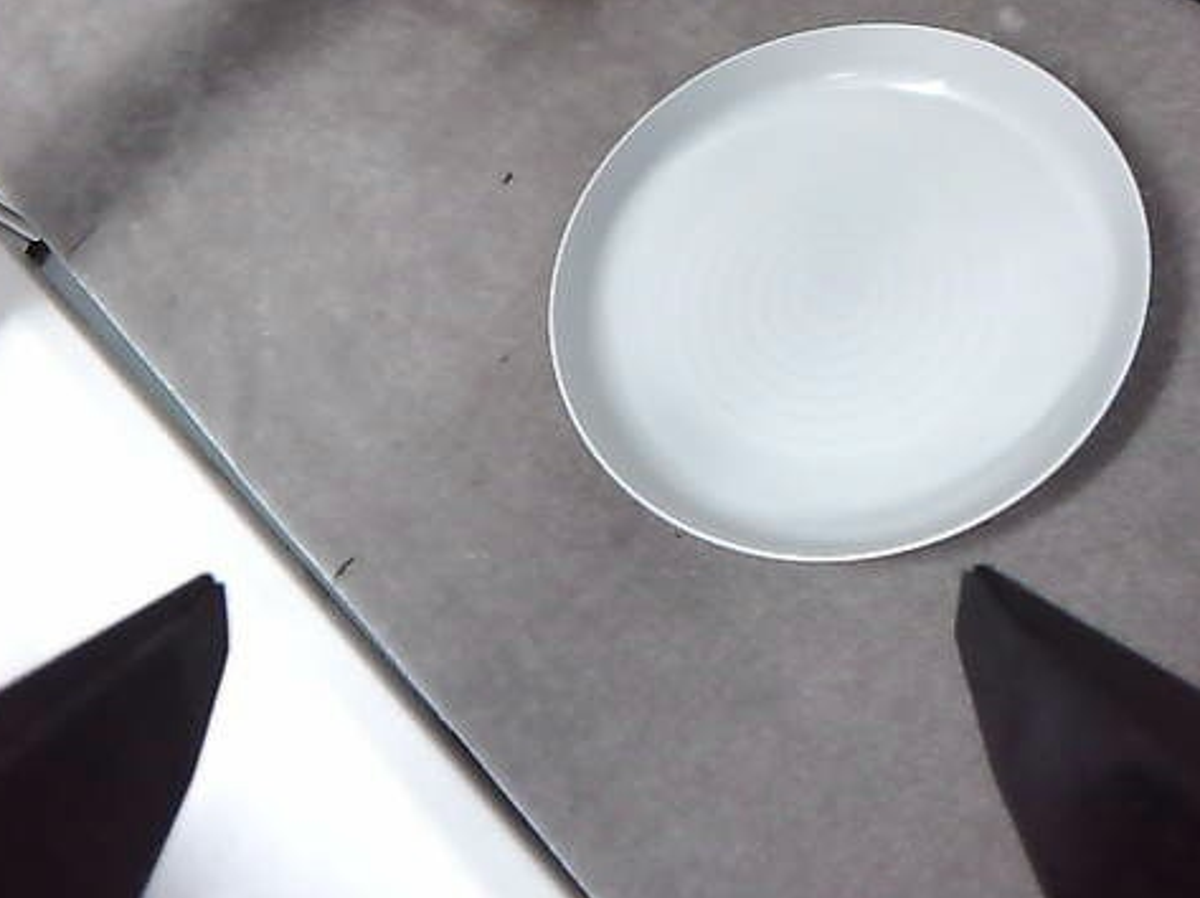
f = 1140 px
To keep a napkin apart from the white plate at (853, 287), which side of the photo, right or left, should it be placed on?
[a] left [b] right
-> [a]
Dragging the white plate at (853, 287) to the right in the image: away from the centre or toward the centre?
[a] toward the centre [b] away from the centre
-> [b]
